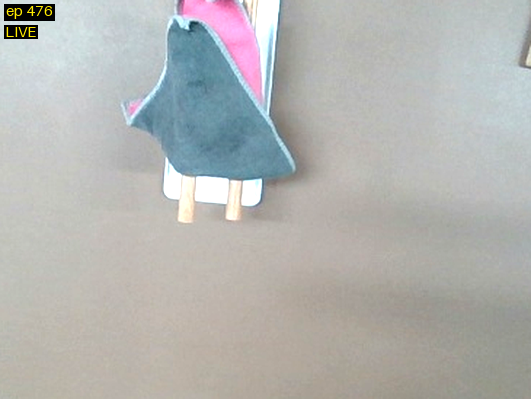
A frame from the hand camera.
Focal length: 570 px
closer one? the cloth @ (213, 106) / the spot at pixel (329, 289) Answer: The nearer to the camera, of the cloth @ (213, 106) and the spot at pixel (329, 289), is the cloth @ (213, 106).
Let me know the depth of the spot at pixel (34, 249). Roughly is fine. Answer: The spot at pixel (34, 249) sits 629 mm from the camera.
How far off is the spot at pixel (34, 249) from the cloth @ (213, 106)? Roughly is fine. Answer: Taking depth into account, the cloth @ (213, 106) and the spot at pixel (34, 249) are 299 mm apart.
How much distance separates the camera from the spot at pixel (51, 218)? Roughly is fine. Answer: In this image, the depth of the spot at pixel (51, 218) is roughly 624 mm.
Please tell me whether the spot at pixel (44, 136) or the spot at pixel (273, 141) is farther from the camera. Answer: Of the pair the spot at pixel (44, 136) and the spot at pixel (273, 141), the one farther out is the spot at pixel (44, 136).
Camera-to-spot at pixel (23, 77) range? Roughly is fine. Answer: Seen from the camera, the spot at pixel (23, 77) lies at a depth of 600 mm.
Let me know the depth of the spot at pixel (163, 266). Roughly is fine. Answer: Looking through the camera, the spot at pixel (163, 266) is about 635 mm away.
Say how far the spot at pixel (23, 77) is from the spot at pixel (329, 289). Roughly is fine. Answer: The 3D distance between the spot at pixel (23, 77) and the spot at pixel (329, 289) comes to 411 mm.
